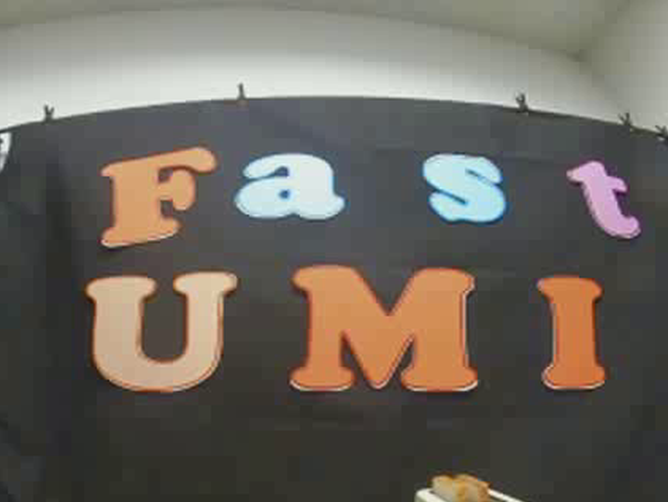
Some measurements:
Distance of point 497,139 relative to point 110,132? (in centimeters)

85.5 centimetres

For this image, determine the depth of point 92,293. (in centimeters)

94.1 centimetres

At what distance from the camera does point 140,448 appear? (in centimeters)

83.5 centimetres

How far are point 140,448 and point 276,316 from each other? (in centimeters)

38.0 centimetres

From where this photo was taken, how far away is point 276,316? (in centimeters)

93.2 centimetres

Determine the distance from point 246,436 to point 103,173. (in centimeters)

69.3 centimetres

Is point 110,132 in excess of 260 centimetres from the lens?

No

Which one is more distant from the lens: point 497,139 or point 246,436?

Point 497,139

